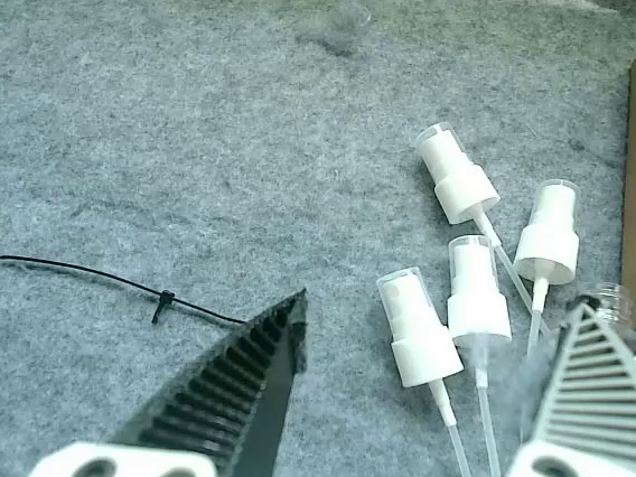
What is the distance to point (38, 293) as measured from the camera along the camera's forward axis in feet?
0.70

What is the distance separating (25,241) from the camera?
0.22 m

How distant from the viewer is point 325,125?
0.806 feet

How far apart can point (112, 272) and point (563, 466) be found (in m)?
0.19

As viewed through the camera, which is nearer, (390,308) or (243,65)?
(390,308)

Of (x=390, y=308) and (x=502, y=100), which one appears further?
(x=502, y=100)

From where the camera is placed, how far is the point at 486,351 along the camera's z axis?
183mm

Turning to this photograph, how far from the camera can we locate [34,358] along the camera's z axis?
202 millimetres

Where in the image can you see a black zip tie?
[166, 298]

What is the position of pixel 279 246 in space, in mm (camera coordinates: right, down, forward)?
(-17, 4, 220)

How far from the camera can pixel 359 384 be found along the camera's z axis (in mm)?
195

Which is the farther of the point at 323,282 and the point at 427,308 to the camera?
the point at 323,282

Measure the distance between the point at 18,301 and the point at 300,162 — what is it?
5.27 inches

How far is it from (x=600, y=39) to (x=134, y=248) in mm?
258

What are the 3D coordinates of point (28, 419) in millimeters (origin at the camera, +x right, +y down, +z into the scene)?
(-109, 68, 192)

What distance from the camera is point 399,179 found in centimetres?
23.3

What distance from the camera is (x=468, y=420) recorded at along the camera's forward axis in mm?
190

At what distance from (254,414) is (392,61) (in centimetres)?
21.5
